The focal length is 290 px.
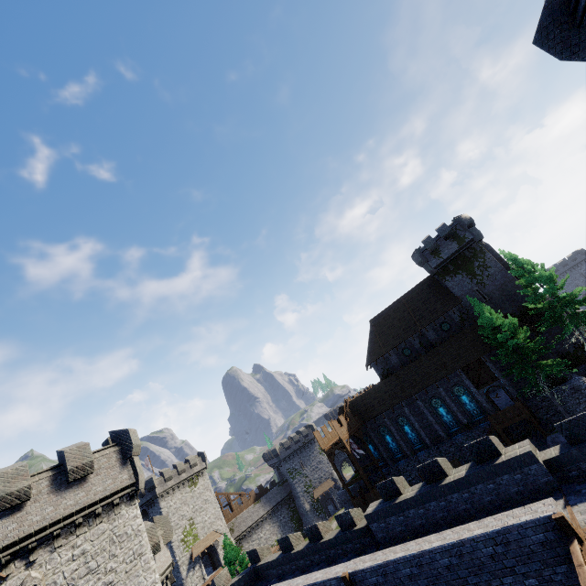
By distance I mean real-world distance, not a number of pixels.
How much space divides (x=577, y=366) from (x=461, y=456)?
49.8 ft

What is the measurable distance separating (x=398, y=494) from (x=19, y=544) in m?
20.0

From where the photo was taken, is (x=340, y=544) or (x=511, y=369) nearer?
(x=340, y=544)

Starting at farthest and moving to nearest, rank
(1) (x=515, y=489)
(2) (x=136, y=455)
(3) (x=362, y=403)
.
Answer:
(3) (x=362, y=403) → (2) (x=136, y=455) → (1) (x=515, y=489)

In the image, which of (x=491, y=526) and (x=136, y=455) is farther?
(x=136, y=455)

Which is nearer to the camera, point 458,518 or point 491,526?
point 491,526

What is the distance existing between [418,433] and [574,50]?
3728 centimetres

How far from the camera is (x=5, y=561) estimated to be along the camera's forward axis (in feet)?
46.3

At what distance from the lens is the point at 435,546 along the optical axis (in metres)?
12.2

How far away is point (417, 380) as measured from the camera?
36469 mm

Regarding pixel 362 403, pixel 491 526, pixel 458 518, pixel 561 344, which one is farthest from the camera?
pixel 362 403

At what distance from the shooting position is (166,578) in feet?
72.9

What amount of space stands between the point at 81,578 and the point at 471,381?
3624 centimetres

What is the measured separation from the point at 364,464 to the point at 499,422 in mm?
18436

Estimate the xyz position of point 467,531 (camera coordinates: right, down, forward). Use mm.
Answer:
(7051, 9642, 11844)

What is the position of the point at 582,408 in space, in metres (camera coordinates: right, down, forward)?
(26.98, 10.78, 27.28)

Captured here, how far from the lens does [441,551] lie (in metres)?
12.0

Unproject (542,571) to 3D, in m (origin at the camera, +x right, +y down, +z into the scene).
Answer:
(8.69, 9.71, 10.20)

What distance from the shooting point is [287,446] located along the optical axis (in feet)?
213

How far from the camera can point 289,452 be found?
213ft

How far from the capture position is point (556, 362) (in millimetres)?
26250

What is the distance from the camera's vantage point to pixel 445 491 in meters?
15.2

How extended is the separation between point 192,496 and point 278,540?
124 feet
